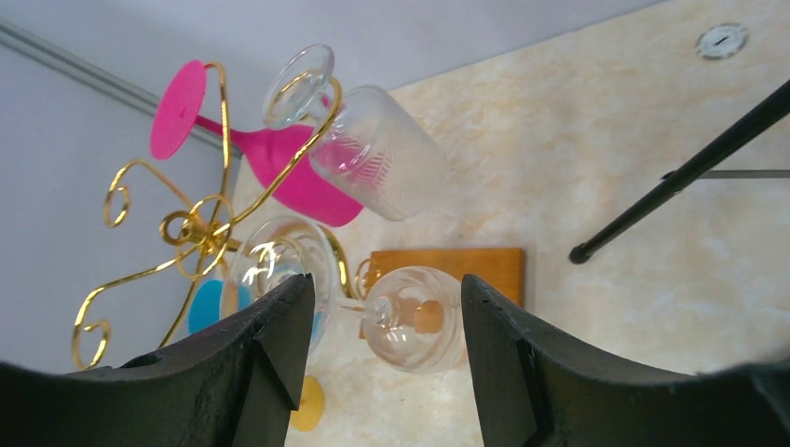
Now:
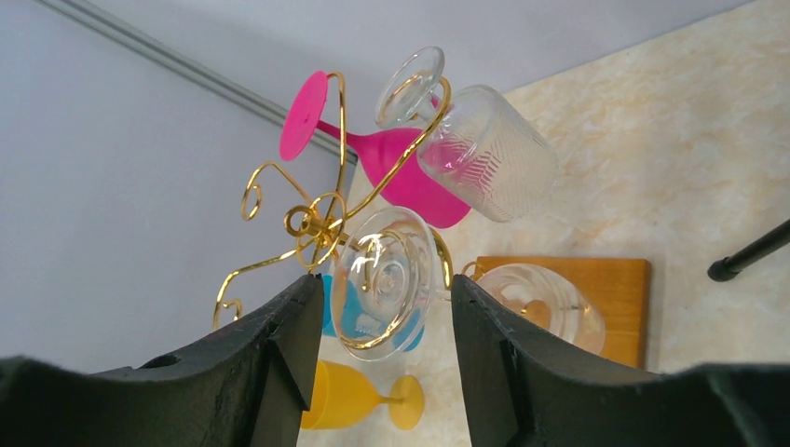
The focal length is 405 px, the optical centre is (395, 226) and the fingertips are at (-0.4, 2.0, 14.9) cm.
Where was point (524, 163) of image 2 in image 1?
[416, 163]
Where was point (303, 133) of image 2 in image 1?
[179, 129]
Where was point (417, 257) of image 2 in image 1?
[313, 261]
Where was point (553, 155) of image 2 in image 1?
[442, 155]
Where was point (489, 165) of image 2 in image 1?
[382, 166]
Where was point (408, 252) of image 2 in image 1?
[304, 259]
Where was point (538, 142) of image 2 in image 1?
[428, 143]
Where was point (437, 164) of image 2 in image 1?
[330, 165]
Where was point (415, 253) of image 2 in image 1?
[310, 257]
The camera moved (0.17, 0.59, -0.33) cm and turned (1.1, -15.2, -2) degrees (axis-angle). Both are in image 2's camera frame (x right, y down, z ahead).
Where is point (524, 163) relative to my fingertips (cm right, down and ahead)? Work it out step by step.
Same point in image 1: (416, 163)
Lens distortion: small
With the camera's turn undone = (416, 163) rotated by (-1.1, 15.2, 2) degrees = (530, 171)
Disparity in y = 171 - 163 = 8 px, too small to triangulate
Depth by eye: about 25.8 cm
Right of the camera = (x - centre x) * depth / focal length = (524 - 395) * 25.8 / 405 = 8.2 cm
Down from the camera = (y - centre y) * depth / focal length = (163 - 226) * 25.8 / 405 = -4.0 cm
Offset = (right, down, depth) - fingertips = (8.2, -4.0, 25.8) - (-0.4, 2.0, 14.9) = (8.6, -6.0, 10.9) cm
Would the fingertips close on that exact spot? no
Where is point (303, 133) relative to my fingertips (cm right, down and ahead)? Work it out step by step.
Same point in image 1: (179, 129)
Lens distortion: small
With the camera's turn undone = (179, 129) rotated by (-1.1, 15.2, 2) degrees = (306, 141)
Disparity in y = 141 - 133 = 8 px, too small to triangulate
Depth by eye: about 30.4 cm
Right of the camera = (x - centre x) * depth / focal length = (303 - 395) * 30.4 / 405 = -6.9 cm
Down from the camera = (y - centre y) * depth / focal length = (133 - 226) * 30.4 / 405 = -7.0 cm
Offset = (right, down, depth) - fingertips = (-6.9, -7.0, 30.4) - (-0.4, 2.0, 14.9) = (-6.5, -9.0, 15.5) cm
Would the fingertips close on that exact spot? no
